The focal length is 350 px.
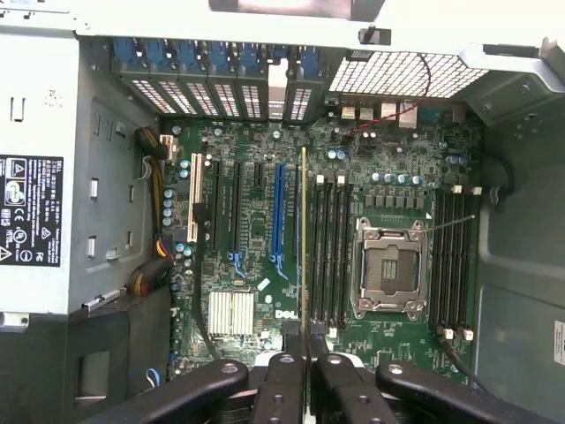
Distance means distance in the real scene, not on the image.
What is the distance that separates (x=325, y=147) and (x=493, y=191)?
169 mm

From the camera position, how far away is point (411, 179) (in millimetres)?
349

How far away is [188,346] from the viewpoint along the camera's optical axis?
34.8 centimetres

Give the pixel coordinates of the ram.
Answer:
[304, 238]

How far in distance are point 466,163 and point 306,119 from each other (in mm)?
172

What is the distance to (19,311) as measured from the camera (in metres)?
0.201

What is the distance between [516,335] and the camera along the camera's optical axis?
29.8cm

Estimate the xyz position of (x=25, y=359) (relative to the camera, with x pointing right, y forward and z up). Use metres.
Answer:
(-0.149, 0.200, -0.083)

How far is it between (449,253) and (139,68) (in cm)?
32.5

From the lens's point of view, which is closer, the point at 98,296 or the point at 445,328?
the point at 98,296

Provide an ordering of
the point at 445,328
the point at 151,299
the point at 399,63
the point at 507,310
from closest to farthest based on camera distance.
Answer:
the point at 399,63, the point at 151,299, the point at 507,310, the point at 445,328

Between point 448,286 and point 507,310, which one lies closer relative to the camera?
point 507,310

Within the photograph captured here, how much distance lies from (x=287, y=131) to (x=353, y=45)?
0.154 m

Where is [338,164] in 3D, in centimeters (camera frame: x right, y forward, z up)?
(5.8, 35.2, 5.2)

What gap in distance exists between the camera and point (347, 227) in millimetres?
348

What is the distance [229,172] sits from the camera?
349 millimetres

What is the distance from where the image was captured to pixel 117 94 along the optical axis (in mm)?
253

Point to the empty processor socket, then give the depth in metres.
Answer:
(387,269), 0.352 metres

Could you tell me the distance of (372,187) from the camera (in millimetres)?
352
